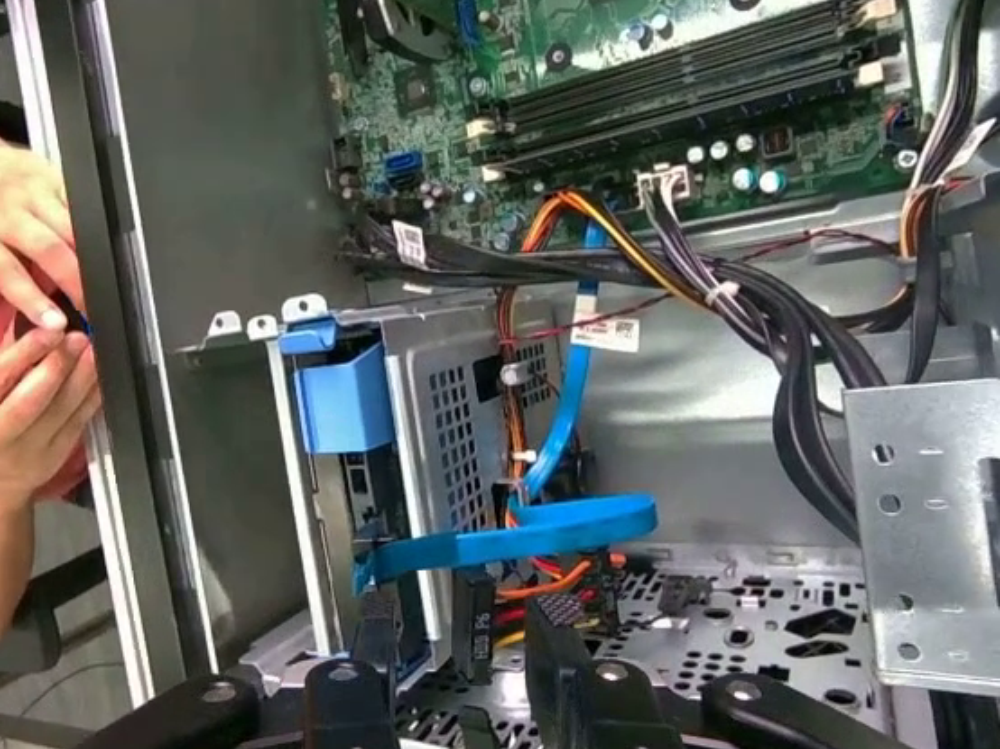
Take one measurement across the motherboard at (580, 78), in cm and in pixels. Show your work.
True span ≈ 24.9 cm
Opposite edges: (331, 78), (912, 78)
Apparent span = 912 - 331 = 581 px
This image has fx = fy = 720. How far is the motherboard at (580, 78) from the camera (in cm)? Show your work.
Distance from the camera = focal length × true span / apparent span = 720 × 24.9 / 581 = 30.9 cm
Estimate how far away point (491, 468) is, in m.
0.263
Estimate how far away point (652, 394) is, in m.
0.321
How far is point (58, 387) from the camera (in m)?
0.467
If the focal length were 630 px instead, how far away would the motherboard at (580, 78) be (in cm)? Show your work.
Distance from the camera = focal length × true span / apparent span = 630 × 24.9 / 581 = 27.0 cm
